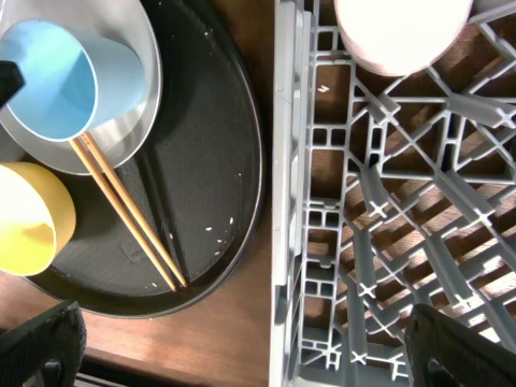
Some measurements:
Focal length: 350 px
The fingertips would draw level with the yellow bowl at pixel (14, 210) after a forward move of twenty-seven centimetres.
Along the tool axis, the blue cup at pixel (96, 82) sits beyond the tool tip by sixteen centimetres.
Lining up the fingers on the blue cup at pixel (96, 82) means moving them nine centimetres left and four centimetres up.
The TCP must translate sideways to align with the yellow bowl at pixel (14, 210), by twenty-five centimetres left.
